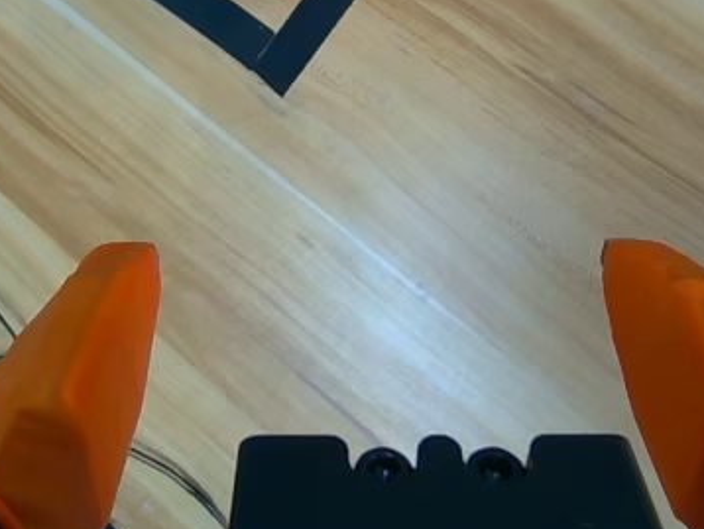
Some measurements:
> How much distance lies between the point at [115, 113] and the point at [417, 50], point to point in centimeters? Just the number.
14.3
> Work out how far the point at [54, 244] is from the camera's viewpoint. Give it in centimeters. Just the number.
36.3
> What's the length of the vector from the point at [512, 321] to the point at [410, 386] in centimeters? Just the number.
5.0
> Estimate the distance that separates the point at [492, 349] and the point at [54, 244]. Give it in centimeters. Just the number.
20.8
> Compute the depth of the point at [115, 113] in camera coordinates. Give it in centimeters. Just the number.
35.3
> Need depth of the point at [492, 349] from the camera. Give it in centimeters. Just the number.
31.4
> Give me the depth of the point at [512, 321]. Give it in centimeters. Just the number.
31.2
